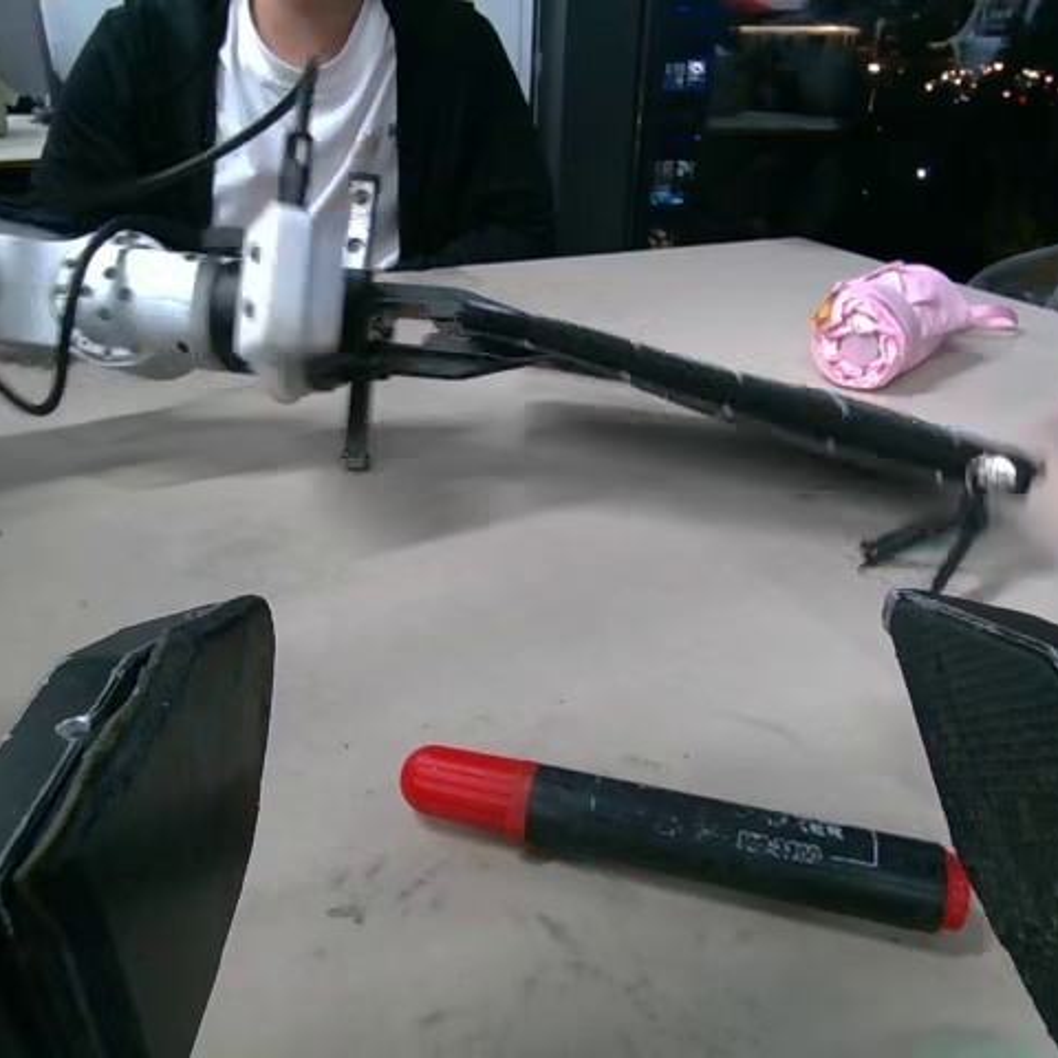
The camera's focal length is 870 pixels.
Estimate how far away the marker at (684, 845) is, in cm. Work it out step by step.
Physical size ≈ 1.8 cm
Edges: (679, 875), (695, 795)
Size in the image = √((695 - 679)² + (875 - 795)²) = 82 px
Distance = focal length · physical size / size in the image = 870 · 1.8 / 82 = 19.1 cm
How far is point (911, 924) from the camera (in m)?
0.179
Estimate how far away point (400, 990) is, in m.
0.174
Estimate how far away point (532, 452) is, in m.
0.398
